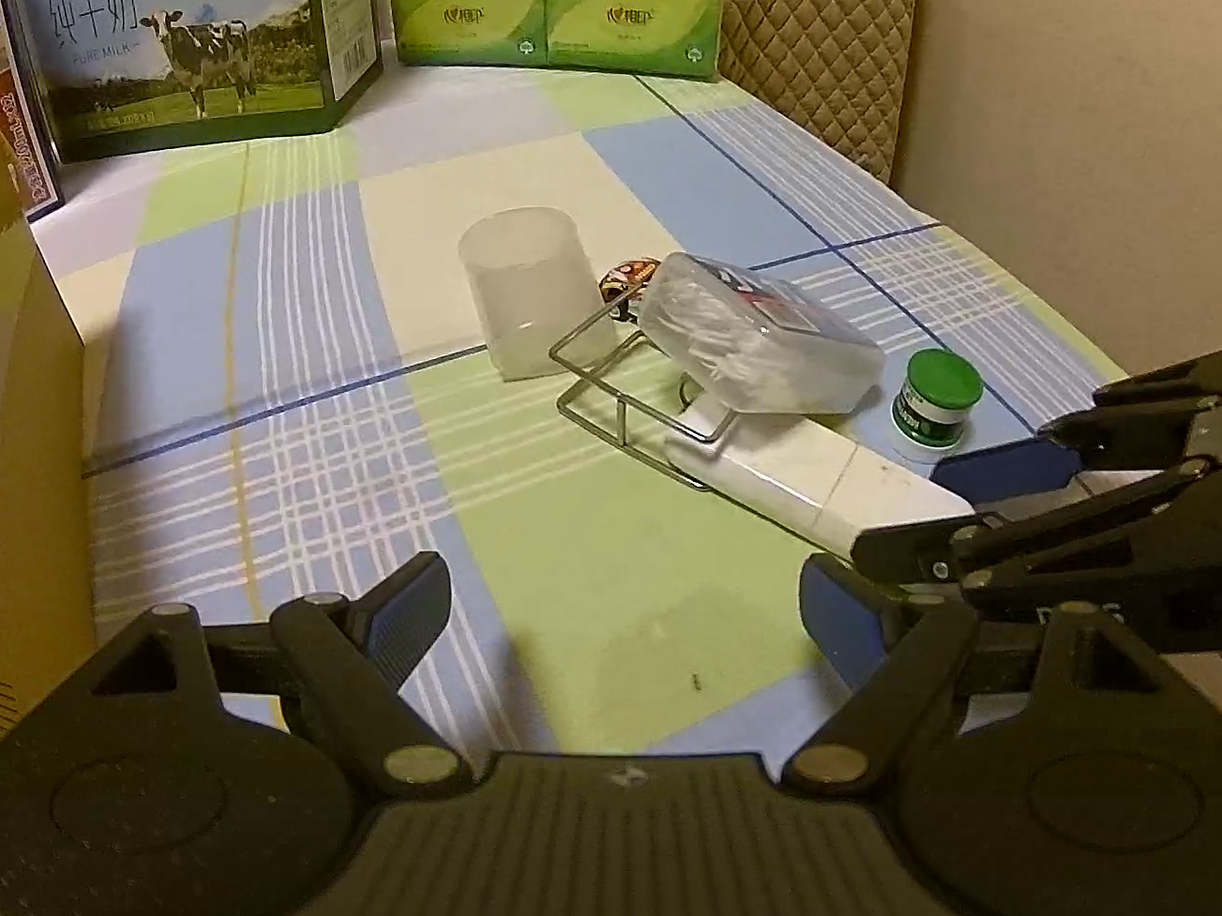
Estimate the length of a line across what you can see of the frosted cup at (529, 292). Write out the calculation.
Real size ≈ 5.3 cm
Edge pixels: (476, 310), (592, 273)
Size in pixels = √((592 − 476)² + (310 − 273)²) = 122 px
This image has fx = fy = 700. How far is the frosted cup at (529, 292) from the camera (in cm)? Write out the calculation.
Depth = focal length × real size ÷ size in pixels = 700 × 5.3 ÷ 122 = 30.4 cm
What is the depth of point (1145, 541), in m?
0.111
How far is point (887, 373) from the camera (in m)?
0.286
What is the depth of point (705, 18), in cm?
46.5
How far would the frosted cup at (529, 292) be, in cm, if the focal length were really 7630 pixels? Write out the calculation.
Depth = focal length × real size ÷ size in pixels = 7630 × 5.3 ÷ 122 = 331.5 cm
